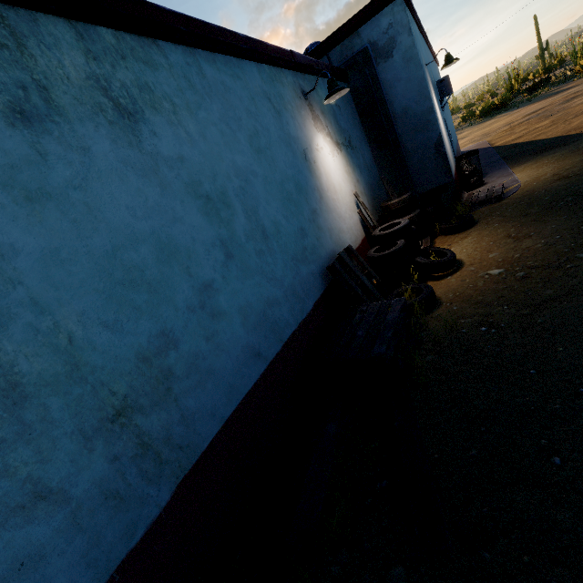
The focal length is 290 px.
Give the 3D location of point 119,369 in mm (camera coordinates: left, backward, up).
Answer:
(1115, -1893, -506)

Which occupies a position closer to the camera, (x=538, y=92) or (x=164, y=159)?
(x=164, y=159)

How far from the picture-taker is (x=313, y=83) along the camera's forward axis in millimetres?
5531

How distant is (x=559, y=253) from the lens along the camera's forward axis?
12.8 feet

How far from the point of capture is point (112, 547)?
1.67 metres

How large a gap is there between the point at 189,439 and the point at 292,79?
17.7ft

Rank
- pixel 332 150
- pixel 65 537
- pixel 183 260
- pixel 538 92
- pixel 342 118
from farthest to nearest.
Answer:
1. pixel 538 92
2. pixel 342 118
3. pixel 332 150
4. pixel 183 260
5. pixel 65 537

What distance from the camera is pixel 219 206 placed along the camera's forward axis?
2.91 m

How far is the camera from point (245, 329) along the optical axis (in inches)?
112

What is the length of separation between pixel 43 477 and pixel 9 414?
0.38 metres

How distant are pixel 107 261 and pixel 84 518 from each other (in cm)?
150

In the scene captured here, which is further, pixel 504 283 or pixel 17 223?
pixel 504 283

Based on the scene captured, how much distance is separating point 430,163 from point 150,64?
6774mm

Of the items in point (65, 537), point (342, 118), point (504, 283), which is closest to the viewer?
point (65, 537)

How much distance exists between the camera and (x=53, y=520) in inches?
59.2

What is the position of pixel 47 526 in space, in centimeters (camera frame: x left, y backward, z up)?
(124, -148, -119)

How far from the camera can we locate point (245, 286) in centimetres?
296

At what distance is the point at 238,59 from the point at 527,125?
18.3 meters

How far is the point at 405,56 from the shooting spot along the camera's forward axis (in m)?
6.54

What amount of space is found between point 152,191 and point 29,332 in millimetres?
1312

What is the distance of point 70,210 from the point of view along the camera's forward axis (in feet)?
6.09

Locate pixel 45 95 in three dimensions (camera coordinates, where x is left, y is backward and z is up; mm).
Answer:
(1586, -1876, 1263)
